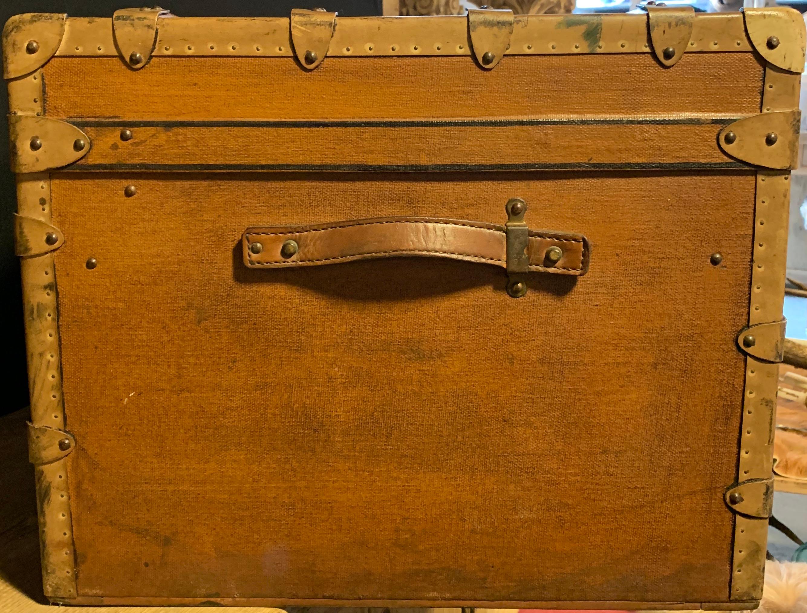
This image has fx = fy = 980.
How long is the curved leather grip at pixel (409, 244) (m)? 0.236
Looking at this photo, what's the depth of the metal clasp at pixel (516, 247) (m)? 0.664
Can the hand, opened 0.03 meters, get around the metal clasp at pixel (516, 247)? yep
